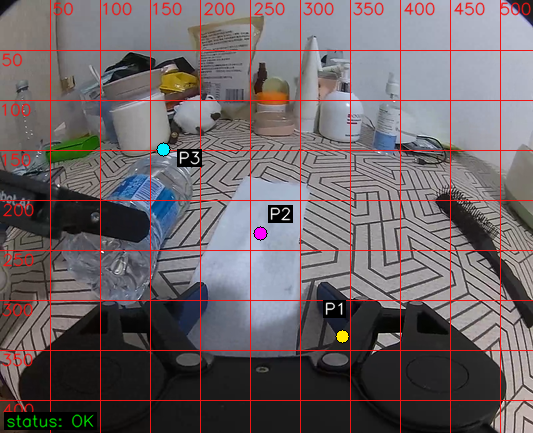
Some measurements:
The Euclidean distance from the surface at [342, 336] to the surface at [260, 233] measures 14.4 cm.
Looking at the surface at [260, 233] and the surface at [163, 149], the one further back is the surface at [163, 149].
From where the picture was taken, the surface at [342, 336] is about 6.7 cm away.
